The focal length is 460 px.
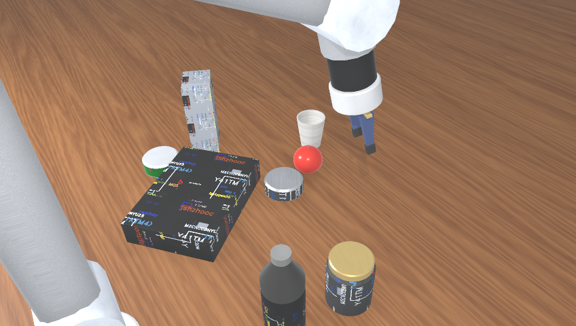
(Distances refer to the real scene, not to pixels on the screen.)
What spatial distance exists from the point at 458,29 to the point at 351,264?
51.08 inches

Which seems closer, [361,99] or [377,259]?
[361,99]

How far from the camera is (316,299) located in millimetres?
787

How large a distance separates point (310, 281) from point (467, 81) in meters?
0.886

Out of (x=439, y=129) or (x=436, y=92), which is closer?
(x=439, y=129)

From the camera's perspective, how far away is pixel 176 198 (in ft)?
3.020

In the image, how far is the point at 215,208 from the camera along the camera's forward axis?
2.938 feet

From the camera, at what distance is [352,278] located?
2.292 feet

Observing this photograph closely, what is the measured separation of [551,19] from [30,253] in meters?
1.910

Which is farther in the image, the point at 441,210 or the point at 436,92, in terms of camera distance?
the point at 436,92

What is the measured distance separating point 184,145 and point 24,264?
674 millimetres

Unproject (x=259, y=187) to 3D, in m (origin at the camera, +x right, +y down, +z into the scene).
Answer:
(-0.063, 0.054, 1.024)

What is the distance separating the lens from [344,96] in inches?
26.71

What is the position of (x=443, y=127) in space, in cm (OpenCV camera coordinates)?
(40.6, -9.3, 119.2)

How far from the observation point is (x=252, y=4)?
515 mm

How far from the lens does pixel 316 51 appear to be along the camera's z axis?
1.577 meters

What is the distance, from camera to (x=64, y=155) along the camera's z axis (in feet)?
3.733
